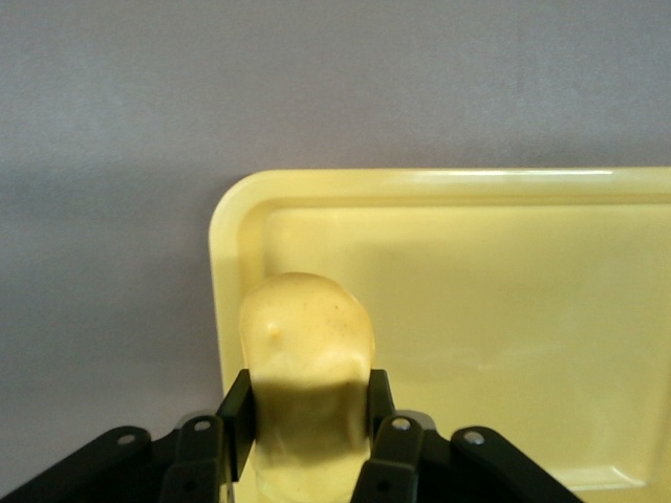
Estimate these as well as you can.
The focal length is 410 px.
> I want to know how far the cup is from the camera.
I can't tell, because I don't see any cup.
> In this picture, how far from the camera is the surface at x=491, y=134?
Around 23.4 cm
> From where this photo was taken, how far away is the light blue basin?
The camera can't see the light blue basin from here.
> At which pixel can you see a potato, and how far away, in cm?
x=305, y=367, 13.6 cm
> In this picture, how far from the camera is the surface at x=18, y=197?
Around 23.2 cm
